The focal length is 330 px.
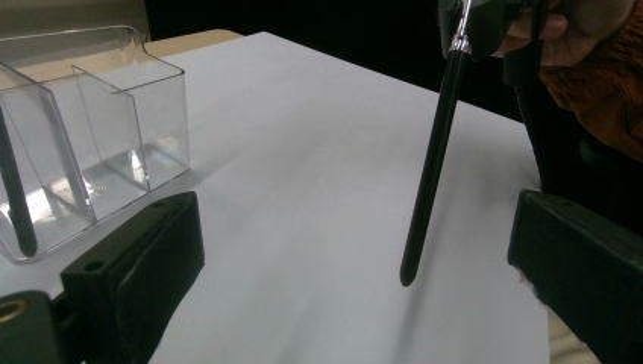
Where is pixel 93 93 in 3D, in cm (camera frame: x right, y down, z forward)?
(-12.3, -4.8, 17.6)

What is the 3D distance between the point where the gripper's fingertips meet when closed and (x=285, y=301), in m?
0.11

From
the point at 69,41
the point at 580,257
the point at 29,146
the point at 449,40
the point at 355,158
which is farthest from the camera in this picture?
the point at 355,158

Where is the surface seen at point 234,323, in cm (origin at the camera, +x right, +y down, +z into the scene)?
(-4.9, 8.0, 18.4)

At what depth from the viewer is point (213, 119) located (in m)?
0.35

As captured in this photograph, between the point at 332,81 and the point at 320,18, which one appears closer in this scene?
the point at 332,81

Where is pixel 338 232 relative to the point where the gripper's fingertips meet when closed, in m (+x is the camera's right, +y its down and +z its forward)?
(0.003, 0.032, 0.141)

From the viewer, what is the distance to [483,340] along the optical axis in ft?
0.67

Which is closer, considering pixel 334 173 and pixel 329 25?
pixel 334 173

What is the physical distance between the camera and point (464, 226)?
11.29 inches

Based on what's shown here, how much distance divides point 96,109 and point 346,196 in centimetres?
19.0

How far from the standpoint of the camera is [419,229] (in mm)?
139

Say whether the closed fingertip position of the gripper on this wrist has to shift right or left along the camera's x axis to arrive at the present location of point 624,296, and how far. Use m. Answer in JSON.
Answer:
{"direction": "right", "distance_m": 0.046}

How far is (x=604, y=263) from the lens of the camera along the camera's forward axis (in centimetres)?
6.4

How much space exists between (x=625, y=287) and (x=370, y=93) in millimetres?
445

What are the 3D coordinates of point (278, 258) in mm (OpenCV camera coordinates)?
(-30, 52, 224)

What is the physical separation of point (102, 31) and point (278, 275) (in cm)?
20.2

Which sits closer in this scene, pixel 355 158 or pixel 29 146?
pixel 29 146

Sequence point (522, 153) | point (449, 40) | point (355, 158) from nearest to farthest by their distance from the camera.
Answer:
point (449, 40) → point (355, 158) → point (522, 153)

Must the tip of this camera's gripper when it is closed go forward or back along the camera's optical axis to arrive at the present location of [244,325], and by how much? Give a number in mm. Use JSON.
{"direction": "forward", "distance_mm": 71}

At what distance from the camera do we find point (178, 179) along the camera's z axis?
0.27 meters

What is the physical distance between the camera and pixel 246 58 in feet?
1.62

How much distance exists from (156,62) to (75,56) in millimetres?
48

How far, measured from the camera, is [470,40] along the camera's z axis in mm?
131

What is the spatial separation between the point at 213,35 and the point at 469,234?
1.838 ft

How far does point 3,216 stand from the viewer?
0.17 m

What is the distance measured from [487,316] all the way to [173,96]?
0.26m
